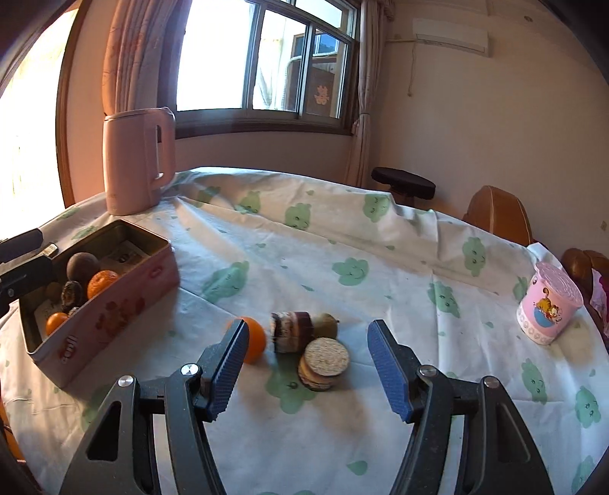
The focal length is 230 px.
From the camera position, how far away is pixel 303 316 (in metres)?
0.18

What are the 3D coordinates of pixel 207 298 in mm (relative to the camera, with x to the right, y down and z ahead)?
(-100, 37, 220)

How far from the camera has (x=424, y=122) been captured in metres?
1.81

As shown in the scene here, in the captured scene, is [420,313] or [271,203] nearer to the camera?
[420,313]

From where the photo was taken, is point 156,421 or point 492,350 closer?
point 156,421

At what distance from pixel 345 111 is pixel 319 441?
240.7 centimetres

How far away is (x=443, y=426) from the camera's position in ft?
0.15

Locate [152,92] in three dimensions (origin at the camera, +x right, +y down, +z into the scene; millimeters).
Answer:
(-731, -804, 697)

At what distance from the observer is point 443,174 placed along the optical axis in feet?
6.29

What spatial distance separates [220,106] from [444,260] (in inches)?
57.69

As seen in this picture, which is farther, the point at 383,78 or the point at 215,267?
the point at 383,78

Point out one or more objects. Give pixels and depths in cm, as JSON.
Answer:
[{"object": "tablecloth", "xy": [380, 247], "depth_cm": 32.6}, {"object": "greenish fruit", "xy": [326, 325], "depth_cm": 18.1}]

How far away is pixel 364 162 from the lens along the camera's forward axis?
2.15 m

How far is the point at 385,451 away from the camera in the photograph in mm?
113

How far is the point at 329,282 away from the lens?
0.26 metres

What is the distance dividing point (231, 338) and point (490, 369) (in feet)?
0.80

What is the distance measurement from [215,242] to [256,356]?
7.58 inches

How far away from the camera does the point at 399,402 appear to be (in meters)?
0.07
